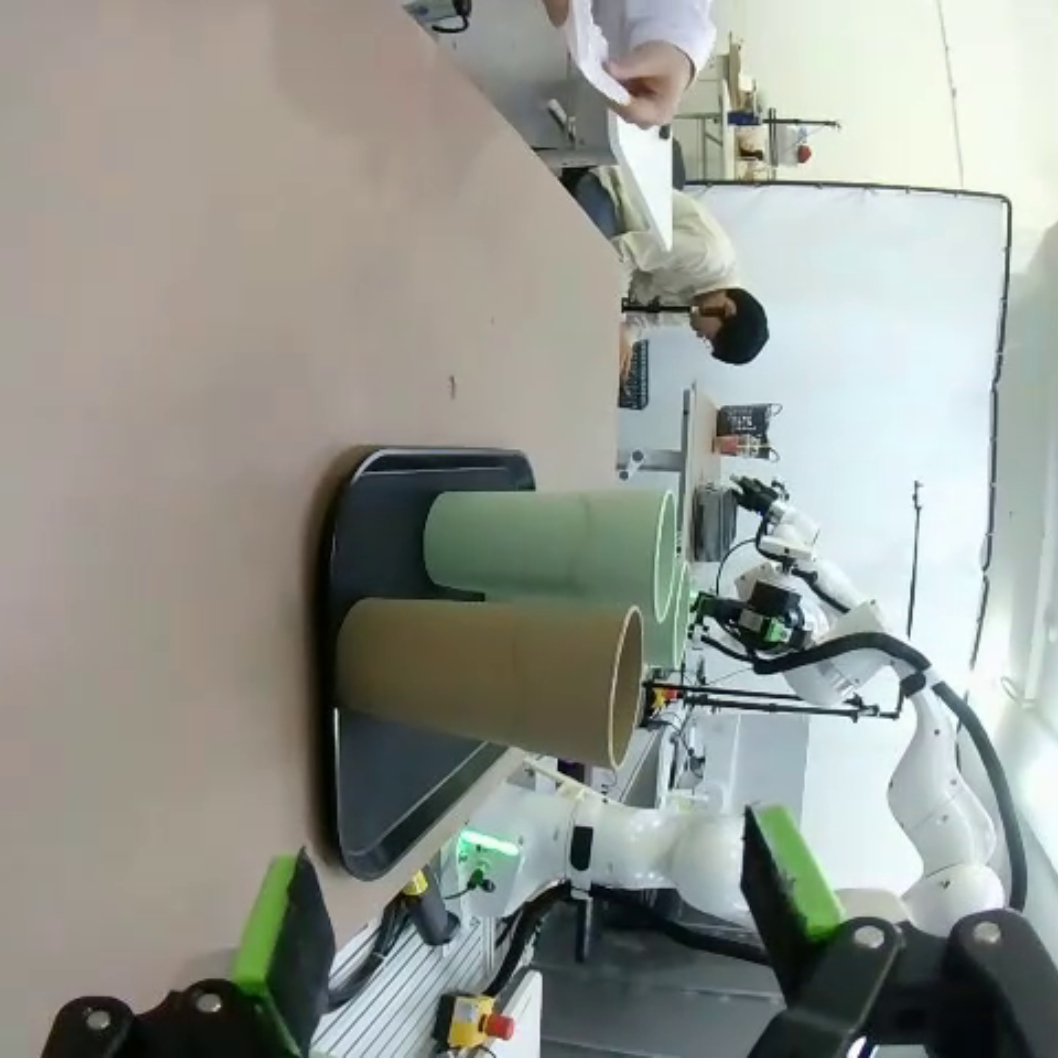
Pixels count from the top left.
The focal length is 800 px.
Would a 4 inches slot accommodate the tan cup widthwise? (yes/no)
Yes.

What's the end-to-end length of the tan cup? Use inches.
About 6.5 inches.

